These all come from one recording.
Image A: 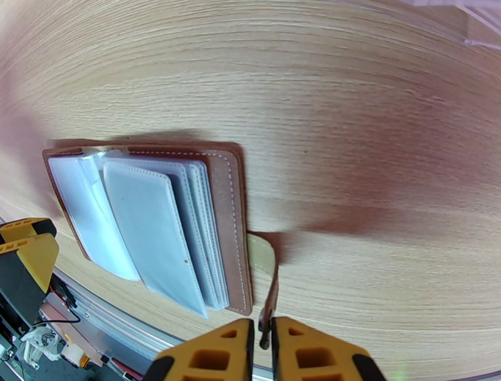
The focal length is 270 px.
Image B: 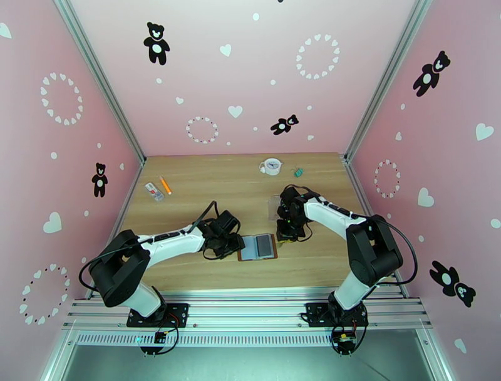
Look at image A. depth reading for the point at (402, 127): 77 millimeters
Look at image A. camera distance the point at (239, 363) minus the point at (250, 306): -86 millimeters
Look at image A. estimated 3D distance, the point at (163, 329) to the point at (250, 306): 142 millimeters
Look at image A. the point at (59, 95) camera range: 116 millimeters
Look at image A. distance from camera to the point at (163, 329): 231 millimeters
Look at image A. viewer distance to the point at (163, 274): 134 millimeters
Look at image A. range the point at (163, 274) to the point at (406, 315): 140 millimeters
